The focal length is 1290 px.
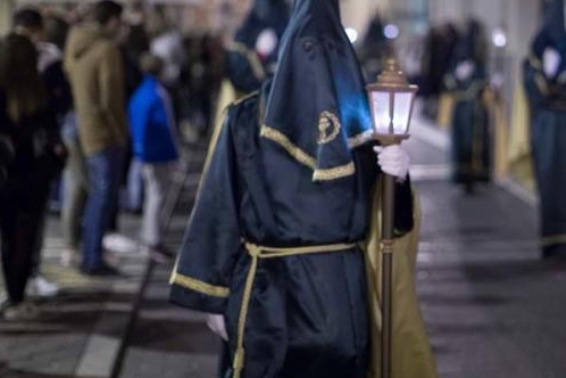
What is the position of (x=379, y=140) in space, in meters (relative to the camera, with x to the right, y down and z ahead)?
(0.35, -0.18, 4.76)

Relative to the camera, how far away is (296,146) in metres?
4.87

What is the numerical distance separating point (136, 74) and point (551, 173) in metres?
3.94

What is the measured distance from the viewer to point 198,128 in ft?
88.1

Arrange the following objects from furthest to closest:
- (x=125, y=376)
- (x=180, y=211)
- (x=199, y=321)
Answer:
(x=180, y=211)
(x=199, y=321)
(x=125, y=376)

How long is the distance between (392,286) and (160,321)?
495 centimetres

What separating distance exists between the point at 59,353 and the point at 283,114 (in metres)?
4.13

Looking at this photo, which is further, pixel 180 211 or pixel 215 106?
pixel 215 106

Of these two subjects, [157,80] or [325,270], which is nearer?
[325,270]

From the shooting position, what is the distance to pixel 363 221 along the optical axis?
500 cm

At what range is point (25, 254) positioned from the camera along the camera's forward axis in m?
9.25

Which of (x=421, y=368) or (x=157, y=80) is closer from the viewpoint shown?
(x=421, y=368)

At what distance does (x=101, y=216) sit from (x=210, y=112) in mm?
16375

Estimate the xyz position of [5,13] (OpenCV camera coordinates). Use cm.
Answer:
(-946, -600, 4453)

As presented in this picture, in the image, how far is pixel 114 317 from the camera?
378 inches

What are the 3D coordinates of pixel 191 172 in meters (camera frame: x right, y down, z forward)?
(-1.41, -0.26, 20.19)

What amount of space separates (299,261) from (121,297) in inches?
221

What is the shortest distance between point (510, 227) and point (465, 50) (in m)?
3.98

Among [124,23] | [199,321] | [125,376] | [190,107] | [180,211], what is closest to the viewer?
[125,376]

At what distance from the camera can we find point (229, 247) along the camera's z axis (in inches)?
200

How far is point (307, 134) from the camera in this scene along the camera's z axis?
16.0 feet

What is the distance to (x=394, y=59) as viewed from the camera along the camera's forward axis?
493 centimetres

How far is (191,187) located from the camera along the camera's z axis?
18329 mm
